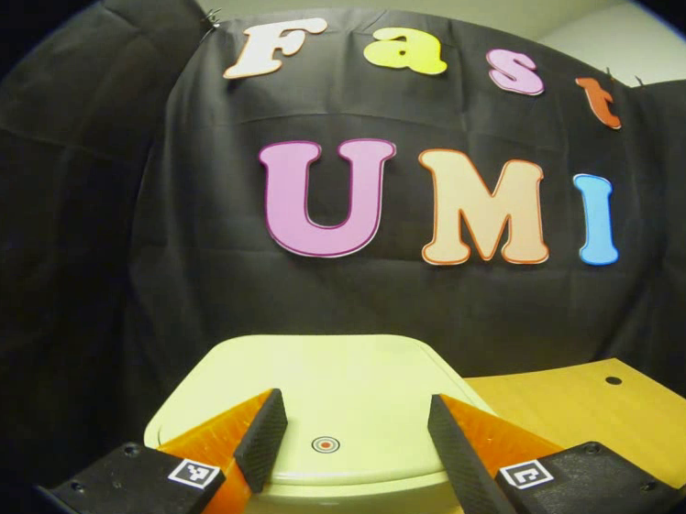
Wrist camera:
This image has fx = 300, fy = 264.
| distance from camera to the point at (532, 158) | 23.5 inches |
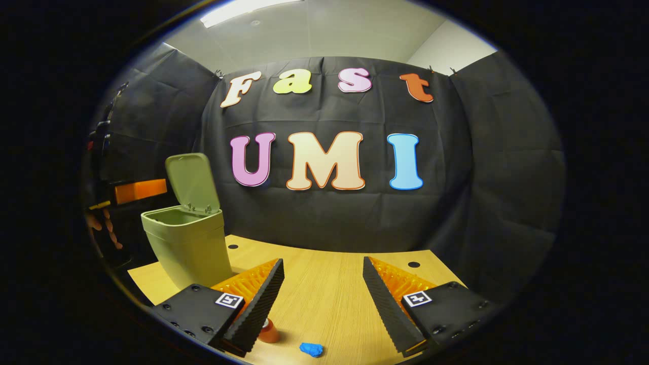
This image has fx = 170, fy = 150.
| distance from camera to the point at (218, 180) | 32.6 inches |
